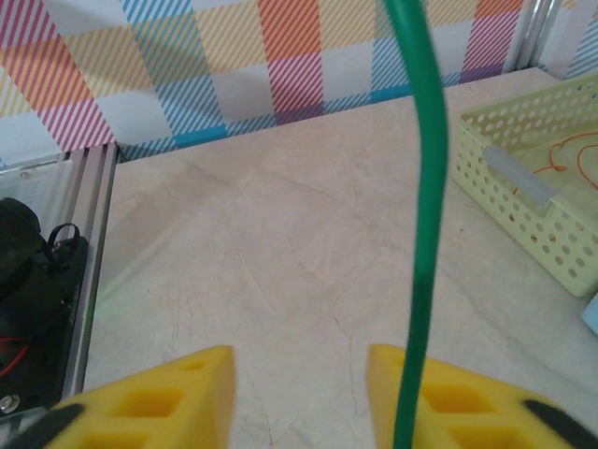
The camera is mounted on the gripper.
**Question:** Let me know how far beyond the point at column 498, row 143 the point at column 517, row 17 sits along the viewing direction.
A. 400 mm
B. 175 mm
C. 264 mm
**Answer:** B

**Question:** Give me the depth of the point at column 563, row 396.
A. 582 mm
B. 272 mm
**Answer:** B

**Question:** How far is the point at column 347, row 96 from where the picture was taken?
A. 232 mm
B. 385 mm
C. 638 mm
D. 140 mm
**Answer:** C

